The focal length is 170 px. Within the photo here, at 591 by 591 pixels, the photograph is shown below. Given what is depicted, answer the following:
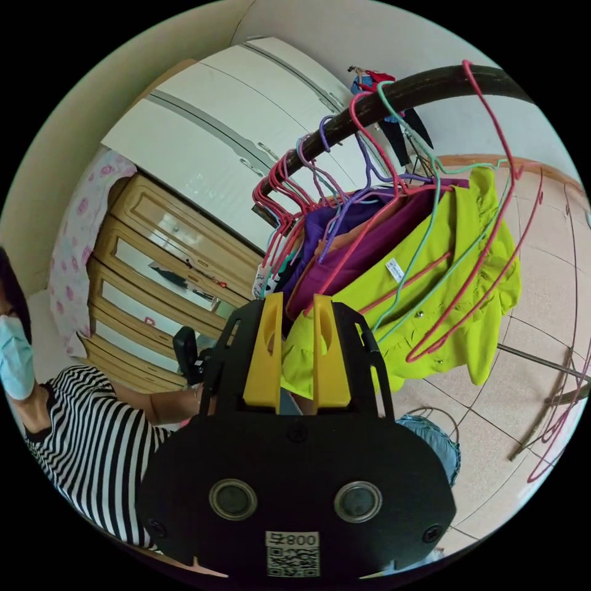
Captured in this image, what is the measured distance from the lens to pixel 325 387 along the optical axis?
0.210 feet

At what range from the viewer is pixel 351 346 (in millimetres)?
80

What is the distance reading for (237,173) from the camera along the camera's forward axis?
1.417 m

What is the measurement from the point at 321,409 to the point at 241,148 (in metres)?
2.109

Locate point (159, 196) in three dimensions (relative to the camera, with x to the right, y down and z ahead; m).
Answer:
(-1.426, -1.072, 1.238)

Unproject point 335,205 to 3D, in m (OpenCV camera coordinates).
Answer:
(0.092, -0.233, 0.382)

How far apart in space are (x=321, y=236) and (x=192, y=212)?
179.2cm

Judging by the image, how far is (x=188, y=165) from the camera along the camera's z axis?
117.8cm

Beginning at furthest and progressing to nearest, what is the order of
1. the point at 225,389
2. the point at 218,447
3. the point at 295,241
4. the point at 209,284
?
the point at 209,284
the point at 295,241
the point at 225,389
the point at 218,447

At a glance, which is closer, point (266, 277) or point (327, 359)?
point (327, 359)

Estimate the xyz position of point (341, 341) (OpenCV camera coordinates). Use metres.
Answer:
(0.022, 0.020, 0.083)

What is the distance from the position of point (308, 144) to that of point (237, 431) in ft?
1.261

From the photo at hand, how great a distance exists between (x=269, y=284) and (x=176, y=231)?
64.94 inches

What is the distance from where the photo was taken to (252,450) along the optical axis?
3.9cm

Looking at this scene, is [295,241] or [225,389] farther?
[295,241]

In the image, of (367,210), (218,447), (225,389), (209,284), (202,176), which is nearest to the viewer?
(218,447)

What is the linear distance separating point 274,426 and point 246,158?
6.792ft

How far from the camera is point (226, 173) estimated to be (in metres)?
1.379

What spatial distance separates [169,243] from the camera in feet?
4.974

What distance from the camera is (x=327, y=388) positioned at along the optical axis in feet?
0.208

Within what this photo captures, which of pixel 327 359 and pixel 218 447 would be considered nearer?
pixel 218 447

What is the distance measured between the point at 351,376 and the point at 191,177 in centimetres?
201.9

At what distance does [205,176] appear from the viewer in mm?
1304
